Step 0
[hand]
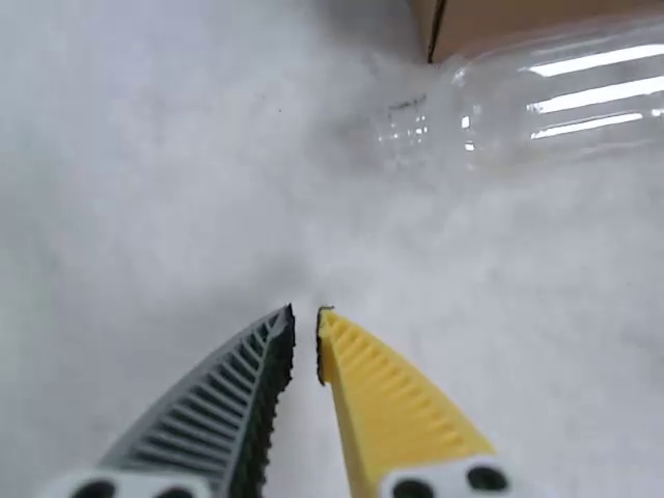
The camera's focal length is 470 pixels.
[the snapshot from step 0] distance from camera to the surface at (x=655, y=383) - 13.6 centimeters
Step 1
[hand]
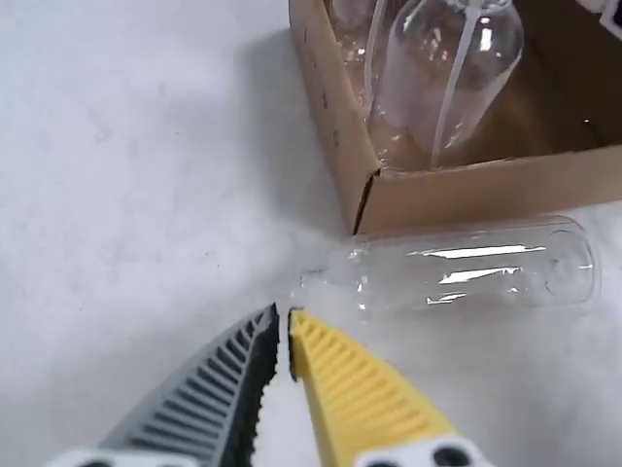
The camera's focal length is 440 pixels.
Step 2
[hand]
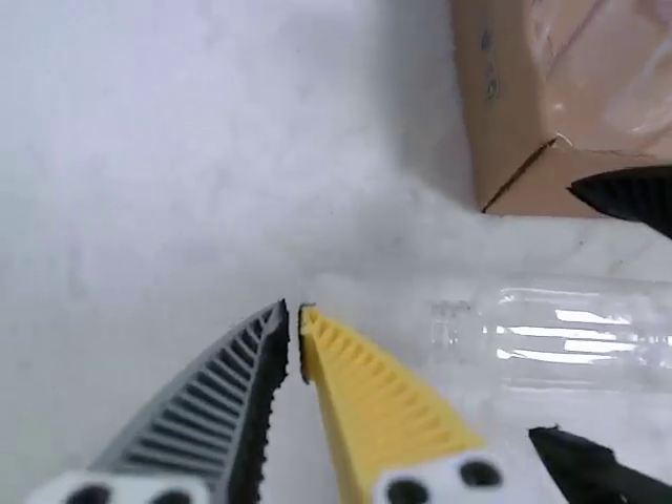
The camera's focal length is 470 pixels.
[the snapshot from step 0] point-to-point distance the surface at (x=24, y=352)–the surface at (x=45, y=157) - 6.6 centimeters
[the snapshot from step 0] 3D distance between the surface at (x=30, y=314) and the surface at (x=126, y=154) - 6.1 centimeters
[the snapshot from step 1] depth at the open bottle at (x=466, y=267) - 19.4 centimeters
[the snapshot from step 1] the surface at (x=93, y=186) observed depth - 19.8 centimeters
